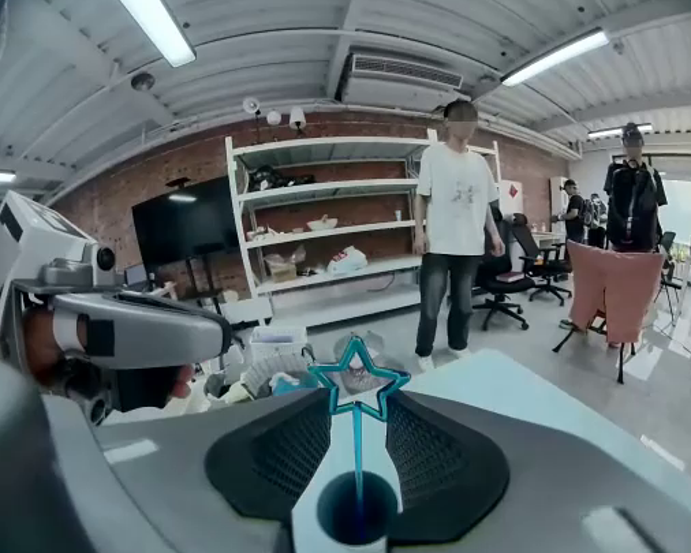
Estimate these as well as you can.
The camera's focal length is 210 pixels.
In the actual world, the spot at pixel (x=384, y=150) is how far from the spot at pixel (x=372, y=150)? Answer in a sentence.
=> The Euclidean distance from the spot at pixel (x=384, y=150) to the spot at pixel (x=372, y=150) measures 0.5 feet.
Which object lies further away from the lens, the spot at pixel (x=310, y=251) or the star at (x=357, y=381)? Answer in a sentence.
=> Looking at the spot at pixel (x=310, y=251) and the star at (x=357, y=381), the one further back is the spot at pixel (x=310, y=251).
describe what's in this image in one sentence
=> A gripper holds a teal star-shaped outline on a thin stick over a dark round opening, in a workshop-like room with white shelves, a large dark screen, office chairs and several people.
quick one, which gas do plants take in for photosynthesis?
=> Carbon dioxide
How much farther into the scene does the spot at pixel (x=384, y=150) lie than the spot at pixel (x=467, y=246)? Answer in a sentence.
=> Along the optical axis, the spot at pixel (x=384, y=150) is offset behind the spot at pixel (x=467, y=246) by 3.1 feet.
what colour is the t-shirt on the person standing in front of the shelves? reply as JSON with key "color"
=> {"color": "white"}
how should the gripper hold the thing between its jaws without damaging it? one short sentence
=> Grip it lightly and keep it upright, since the thin stick and open frame could bend or snap.
